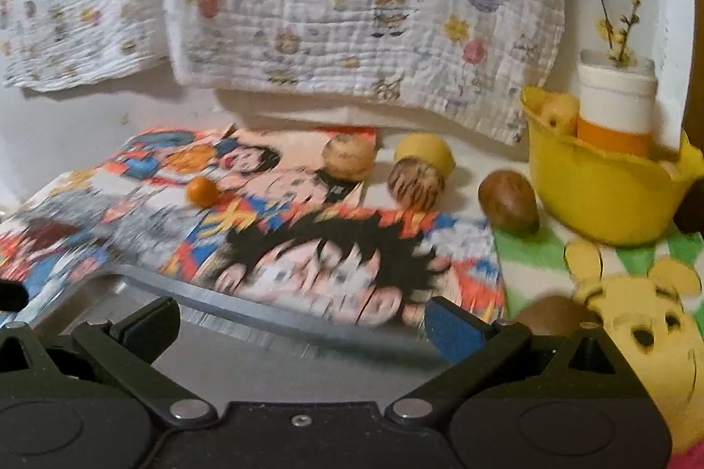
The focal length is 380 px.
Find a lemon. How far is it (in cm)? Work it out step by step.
Pixel: (428, 148)
Endpoints: (399, 142), (454, 161)
Size in pixels = √((454 − 399)² + (161 − 142)²) = 58 px
Real size ≈ 6.0 cm
Distance = focal length × real size ÷ size in pixels = 380 × 6.0 ÷ 58 = 39.3 cm
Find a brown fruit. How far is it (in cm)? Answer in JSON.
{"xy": [507, 200], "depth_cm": 28.7}
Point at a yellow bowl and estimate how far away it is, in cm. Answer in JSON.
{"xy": [612, 198], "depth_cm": 23.2}
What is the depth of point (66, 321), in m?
0.24
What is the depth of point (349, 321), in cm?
24.0
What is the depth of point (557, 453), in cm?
3.7
